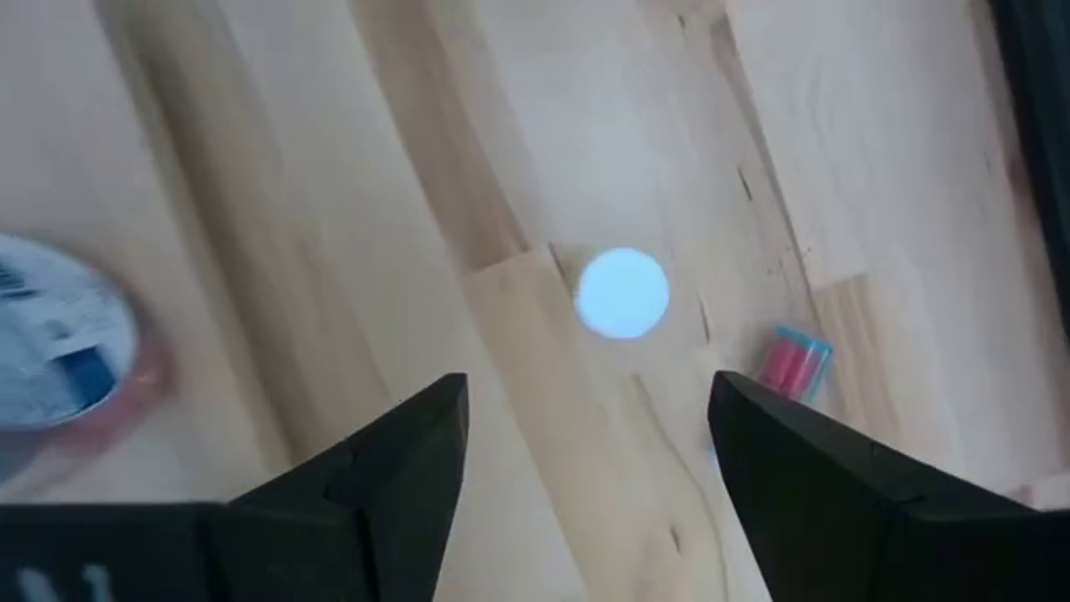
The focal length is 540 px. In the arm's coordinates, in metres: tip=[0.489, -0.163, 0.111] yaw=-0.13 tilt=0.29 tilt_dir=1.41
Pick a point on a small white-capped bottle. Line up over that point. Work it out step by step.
Small white-capped bottle: pixel (624, 293)
Where the gripper would land: (565, 330)
Gap right in the image ≈ 0.014 m
Gap up in the image ≈ 0.018 m
Image right, in the arm's axes = (cos(yaw), sin(yaw)) = (cos(-0.13), sin(-0.13)) = (0.992, -0.130)
Image up, in the arm's axes = (-sin(yaw), cos(yaw)) = (0.130, 0.992)
Move = gap right · image right + gap up · image up = 0.014 · (0.992, -0.130) + 0.018 · (0.130, 0.992) = (0.016, 0.016) m
New position = tip + move = (0.489, -0.163) + (0.016, 0.016) = (0.505, -0.147) m
Distance to move = √(0.016² + 0.016²) = 0.023 m
Lined up before moving (within 0.02 m)? 0.023 ≥ 0.02, so no
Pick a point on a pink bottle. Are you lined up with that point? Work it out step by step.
Pink bottle: pixel (796, 362)
Where the gripper would land: (565, 330)
Gap right in the image ≈ 0.090 m
Gap up in the image ≈ -0.011 m
Image right, in the arm's axes = (cos(yaw), sin(yaw)) = (cos(-0.13), sin(-0.13)) = (0.992, -0.130)
Image up, in the arm's axes = (-sin(yaw), cos(yaw)) = (0.130, 0.992)
Move = gap right · image right + gap up · image up = 0.090 · (0.992, -0.130) + (-0.011) · (0.130, 0.992) = (0.088, -0.023) m
New position = tip + move = (0.489, -0.163) + (0.088, -0.023) = (0.577, -0.186) m
Distance to move = √(0.088² + (-0.023)²) = 0.091 m
Lined up (within 0.02 m)? 0.091 ≥ 0.02, so no
